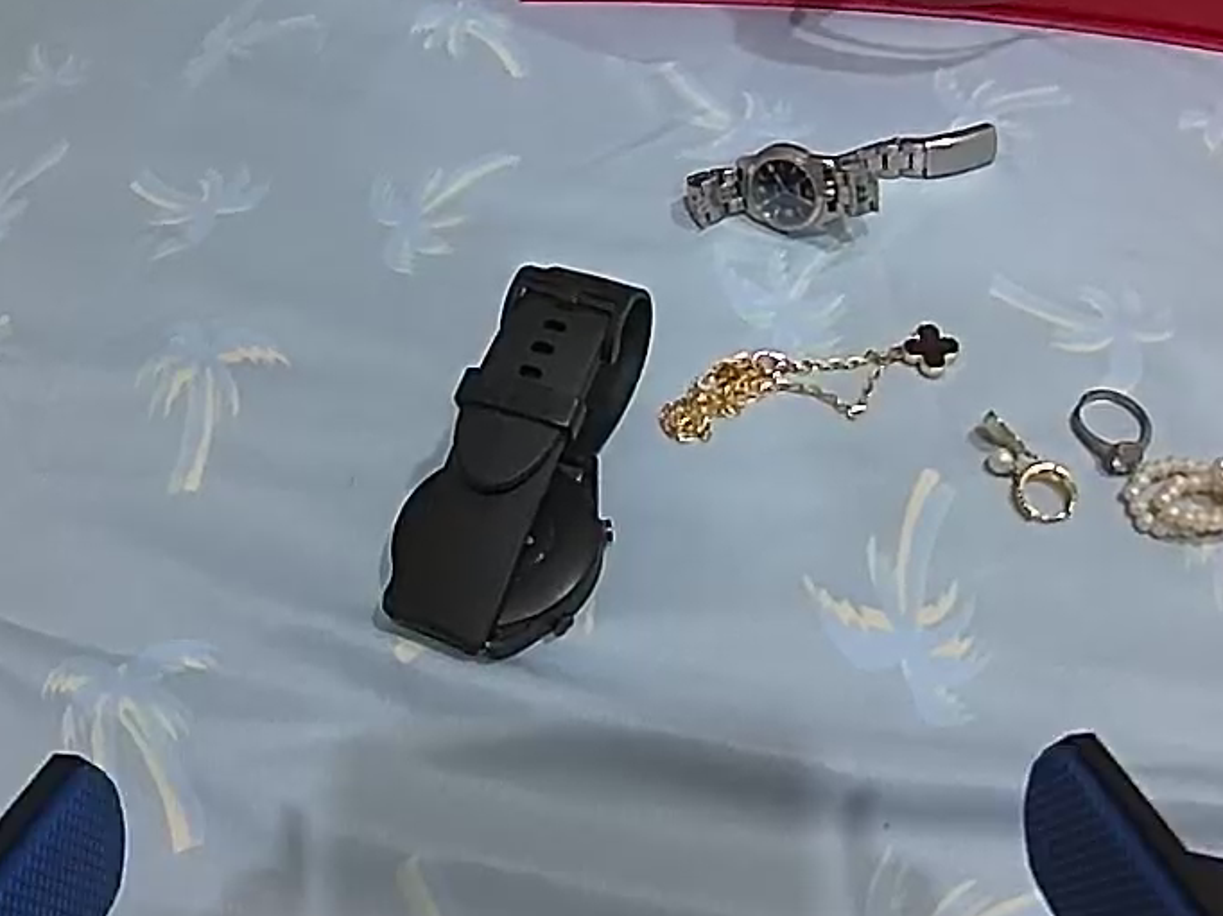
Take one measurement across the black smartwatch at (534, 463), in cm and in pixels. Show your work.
Actual size ≈ 8.6 cm
Edges: (452, 653), (614, 282)
Size in pixels = √((614 - 452)² + (653 - 282)²) = 405 px
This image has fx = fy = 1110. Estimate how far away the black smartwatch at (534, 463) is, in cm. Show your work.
Depth = focal length · actual size / size in pixels = 1110 · 8.6 / 405 = 23.6 cm
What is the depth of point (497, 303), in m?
0.288
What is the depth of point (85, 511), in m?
0.261
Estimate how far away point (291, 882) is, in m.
0.202
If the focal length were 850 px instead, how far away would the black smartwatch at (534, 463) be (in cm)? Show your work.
Depth = focal length · actual size / size in pixels = 850 · 8.6 / 405 = 18.0 cm
